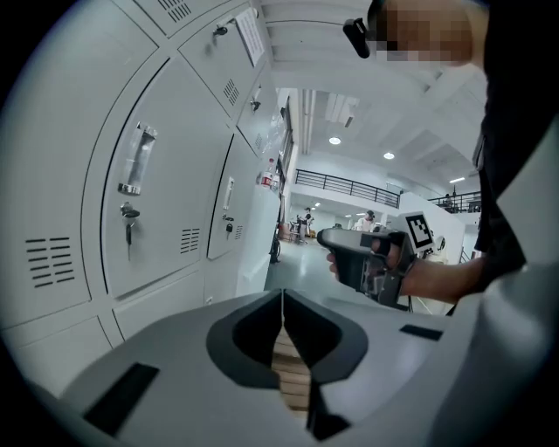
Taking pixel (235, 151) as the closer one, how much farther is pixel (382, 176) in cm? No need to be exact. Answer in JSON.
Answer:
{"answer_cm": 476}
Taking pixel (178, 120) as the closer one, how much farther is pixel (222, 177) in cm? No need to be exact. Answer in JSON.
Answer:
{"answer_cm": 20}
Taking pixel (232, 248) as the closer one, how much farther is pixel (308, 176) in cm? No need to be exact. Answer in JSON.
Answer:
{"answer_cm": 524}
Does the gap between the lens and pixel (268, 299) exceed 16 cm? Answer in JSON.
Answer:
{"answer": false}
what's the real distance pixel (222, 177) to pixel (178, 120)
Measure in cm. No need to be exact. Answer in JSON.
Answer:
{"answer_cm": 21}
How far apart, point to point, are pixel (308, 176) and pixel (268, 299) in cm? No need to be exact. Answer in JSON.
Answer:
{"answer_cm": 627}
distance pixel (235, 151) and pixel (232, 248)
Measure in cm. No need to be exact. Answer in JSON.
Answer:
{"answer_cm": 40}
